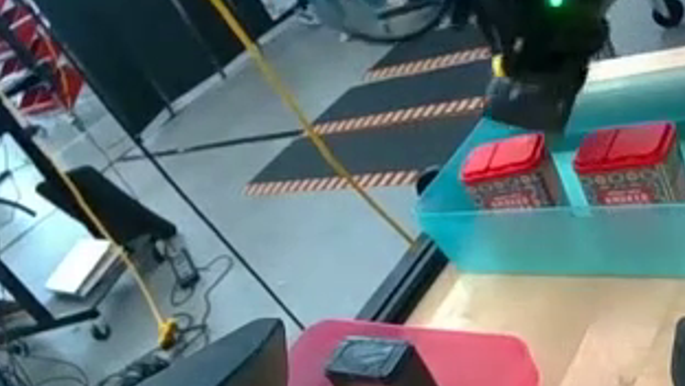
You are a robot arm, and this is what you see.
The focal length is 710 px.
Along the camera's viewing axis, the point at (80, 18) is 5.4 meters out.
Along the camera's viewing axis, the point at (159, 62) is 5.8 meters out.
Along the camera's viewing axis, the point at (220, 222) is 3.5 meters out.
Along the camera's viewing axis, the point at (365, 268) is 2.5 meters out.
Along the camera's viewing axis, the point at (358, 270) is 2.5 meters out.
